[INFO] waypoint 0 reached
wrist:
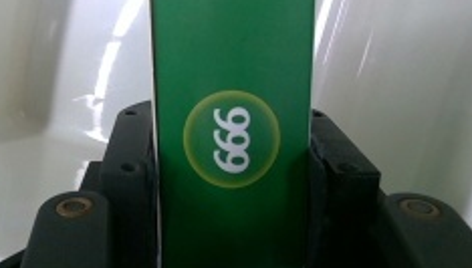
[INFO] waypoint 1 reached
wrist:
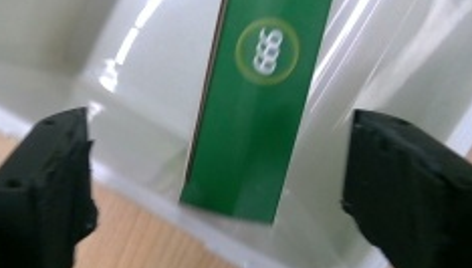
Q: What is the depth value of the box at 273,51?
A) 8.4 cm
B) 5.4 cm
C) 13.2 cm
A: C)
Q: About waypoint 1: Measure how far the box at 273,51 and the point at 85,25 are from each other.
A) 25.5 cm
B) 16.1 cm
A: B)
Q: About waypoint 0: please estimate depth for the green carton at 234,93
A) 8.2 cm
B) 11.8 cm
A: A)
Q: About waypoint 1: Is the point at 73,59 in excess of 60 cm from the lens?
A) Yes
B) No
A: B)
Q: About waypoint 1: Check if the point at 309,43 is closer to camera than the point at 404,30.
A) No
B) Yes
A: B)
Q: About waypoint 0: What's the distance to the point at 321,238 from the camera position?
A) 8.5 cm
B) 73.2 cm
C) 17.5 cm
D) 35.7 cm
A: A)
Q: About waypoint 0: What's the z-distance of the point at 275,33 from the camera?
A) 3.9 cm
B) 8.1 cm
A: B)
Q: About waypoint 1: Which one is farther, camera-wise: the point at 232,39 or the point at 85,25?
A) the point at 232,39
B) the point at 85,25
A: B)
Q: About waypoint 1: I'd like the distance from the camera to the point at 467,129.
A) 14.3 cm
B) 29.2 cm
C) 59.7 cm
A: A)
